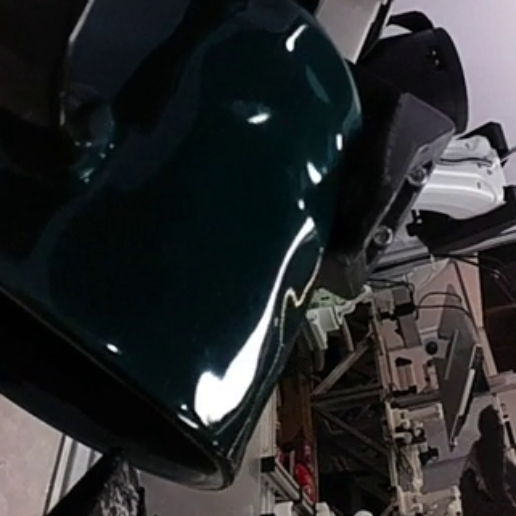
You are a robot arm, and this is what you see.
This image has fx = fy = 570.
Depth estimate for the dark green mug at pixel [156, 309], please. [centimeters] -> The camera is 7.2 cm from the dark green mug at pixel [156, 309].
how far left-right is the dark green mug at pixel [156, 309] relative to the hand
[centimeters] -> Looks like 1.9 cm to the left.
